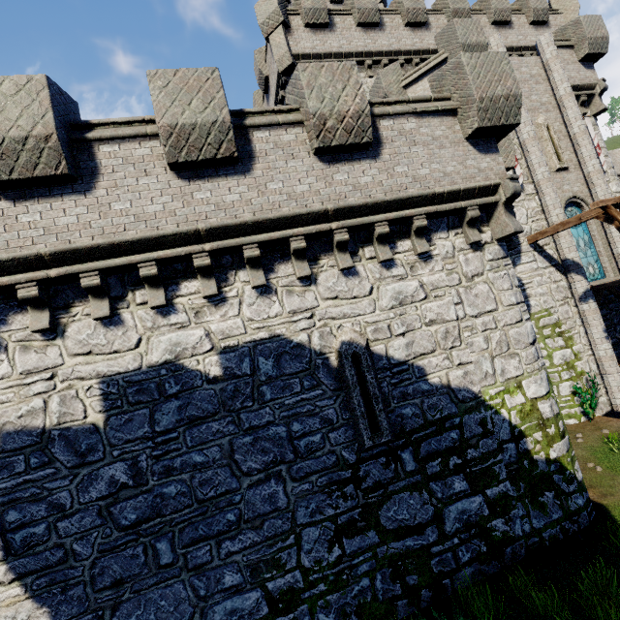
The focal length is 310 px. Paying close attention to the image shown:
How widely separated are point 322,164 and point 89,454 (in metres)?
7.33

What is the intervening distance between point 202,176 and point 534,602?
10438mm

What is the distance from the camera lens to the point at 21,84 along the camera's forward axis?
17.7ft

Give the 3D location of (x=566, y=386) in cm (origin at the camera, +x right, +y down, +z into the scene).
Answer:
(1047, 311, 1266)

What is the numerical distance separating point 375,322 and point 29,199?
7.09 metres

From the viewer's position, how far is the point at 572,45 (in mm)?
14977

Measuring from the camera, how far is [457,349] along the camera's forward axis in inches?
290

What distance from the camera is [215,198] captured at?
6.27 meters

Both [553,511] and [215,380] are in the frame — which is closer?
[215,380]

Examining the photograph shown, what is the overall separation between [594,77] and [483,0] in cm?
926

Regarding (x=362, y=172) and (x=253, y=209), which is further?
(x=362, y=172)

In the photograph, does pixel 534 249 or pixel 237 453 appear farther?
pixel 534 249

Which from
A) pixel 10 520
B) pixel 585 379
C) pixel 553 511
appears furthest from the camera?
pixel 585 379

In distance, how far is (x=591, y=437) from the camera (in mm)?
11188

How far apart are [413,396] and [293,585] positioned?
14.3 ft

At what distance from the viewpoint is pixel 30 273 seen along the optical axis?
216 inches

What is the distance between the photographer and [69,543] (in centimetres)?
534

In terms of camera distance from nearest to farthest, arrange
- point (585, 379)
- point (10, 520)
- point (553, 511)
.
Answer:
point (10, 520) < point (553, 511) < point (585, 379)

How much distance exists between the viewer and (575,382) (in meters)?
12.7

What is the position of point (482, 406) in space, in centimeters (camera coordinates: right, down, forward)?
(405, 226, 725)

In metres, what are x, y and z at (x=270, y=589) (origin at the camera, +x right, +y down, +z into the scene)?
(-0.74, 5.25, 5.82)

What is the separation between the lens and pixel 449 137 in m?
7.71

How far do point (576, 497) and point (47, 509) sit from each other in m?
11.1
